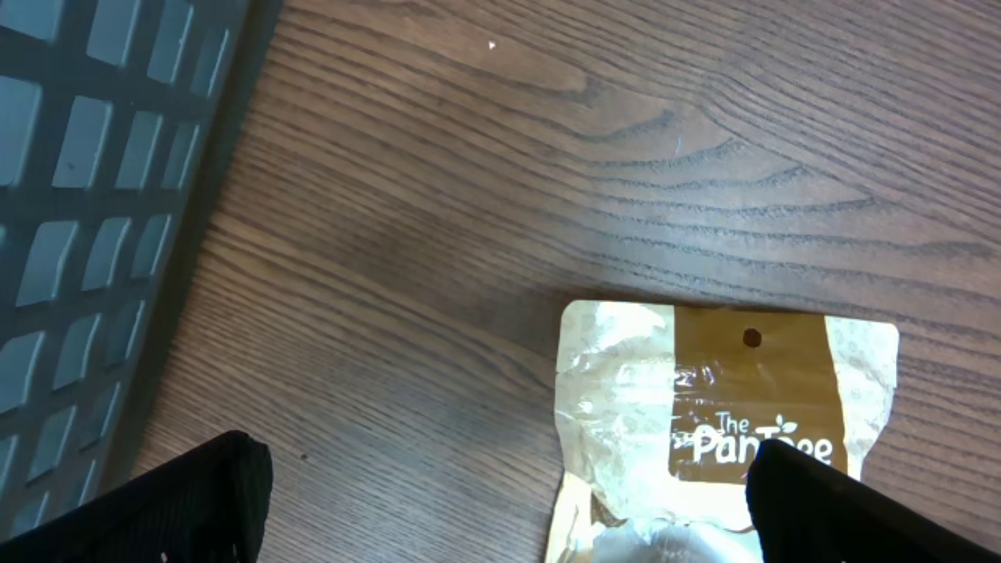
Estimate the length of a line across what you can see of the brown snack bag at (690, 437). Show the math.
Actual size ~ 12.9 cm
Opposite edges: (559, 430), (870, 447)
Size in the image = sqrt((870 - 559)**2 + (447 - 430)**2) = 311 px
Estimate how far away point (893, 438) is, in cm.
22.8
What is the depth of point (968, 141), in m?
0.211
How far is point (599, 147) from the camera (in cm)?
22.4
